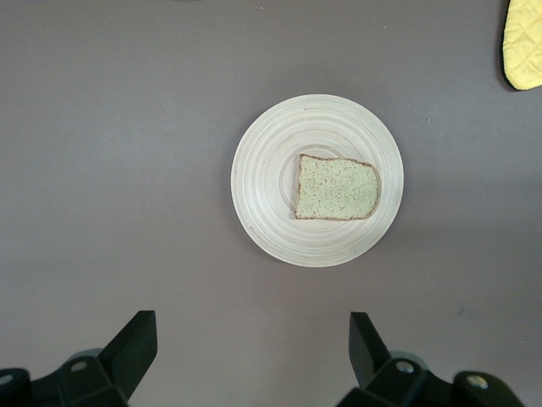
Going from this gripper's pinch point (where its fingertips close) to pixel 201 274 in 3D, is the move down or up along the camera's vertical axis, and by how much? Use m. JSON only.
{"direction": "down", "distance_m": 0.068}

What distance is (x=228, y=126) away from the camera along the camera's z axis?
599 millimetres

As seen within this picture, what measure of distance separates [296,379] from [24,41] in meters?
0.814

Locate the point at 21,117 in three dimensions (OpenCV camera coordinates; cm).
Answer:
(-46.5, -16.5, 60.0)

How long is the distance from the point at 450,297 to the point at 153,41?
0.728m

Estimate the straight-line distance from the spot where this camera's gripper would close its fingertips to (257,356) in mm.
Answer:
547

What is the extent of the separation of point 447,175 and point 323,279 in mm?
301

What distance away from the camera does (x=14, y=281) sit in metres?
0.643

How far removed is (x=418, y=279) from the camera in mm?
630

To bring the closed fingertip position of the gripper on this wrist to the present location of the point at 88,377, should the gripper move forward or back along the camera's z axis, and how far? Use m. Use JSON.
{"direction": "back", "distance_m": 0.066}

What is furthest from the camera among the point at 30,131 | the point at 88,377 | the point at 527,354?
the point at 527,354

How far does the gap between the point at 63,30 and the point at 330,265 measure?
2.087ft

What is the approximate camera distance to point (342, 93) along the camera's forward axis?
1.930 feet

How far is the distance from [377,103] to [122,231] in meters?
0.531

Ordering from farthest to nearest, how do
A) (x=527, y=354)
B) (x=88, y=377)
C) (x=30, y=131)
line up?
(x=527, y=354) > (x=30, y=131) > (x=88, y=377)

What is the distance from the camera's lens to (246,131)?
57.1cm

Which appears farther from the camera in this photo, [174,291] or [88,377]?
[174,291]

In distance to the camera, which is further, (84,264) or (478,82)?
(84,264)

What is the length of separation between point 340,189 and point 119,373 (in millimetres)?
500

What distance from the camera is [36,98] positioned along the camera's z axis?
595 millimetres

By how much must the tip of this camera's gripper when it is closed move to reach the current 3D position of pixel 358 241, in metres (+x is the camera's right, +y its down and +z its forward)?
(0.162, -0.002, 0.421)

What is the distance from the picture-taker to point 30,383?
10.2 cm

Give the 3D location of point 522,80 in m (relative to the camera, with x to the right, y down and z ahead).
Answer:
(0.431, -0.220, 0.563)

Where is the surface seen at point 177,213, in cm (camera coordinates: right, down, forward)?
(-18.2, 1.1, 62.0)

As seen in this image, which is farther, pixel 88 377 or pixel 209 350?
pixel 209 350

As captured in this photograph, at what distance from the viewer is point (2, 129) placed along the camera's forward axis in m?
0.603

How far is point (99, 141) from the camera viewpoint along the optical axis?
0.603m
